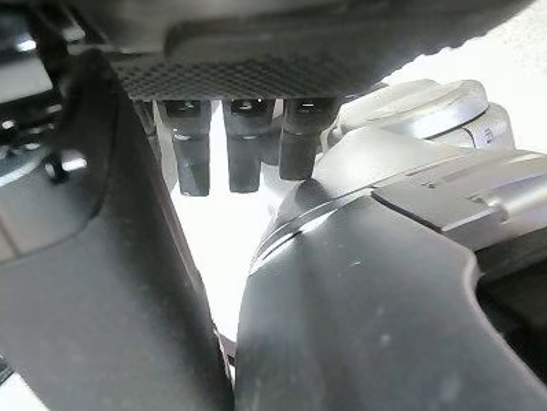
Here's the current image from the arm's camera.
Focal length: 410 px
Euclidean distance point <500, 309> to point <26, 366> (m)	0.079
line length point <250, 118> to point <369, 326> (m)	0.087
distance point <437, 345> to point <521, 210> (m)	0.053
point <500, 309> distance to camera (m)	0.075
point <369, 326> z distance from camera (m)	0.073
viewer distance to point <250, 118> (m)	0.141
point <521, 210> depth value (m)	0.104
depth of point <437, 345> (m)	0.065
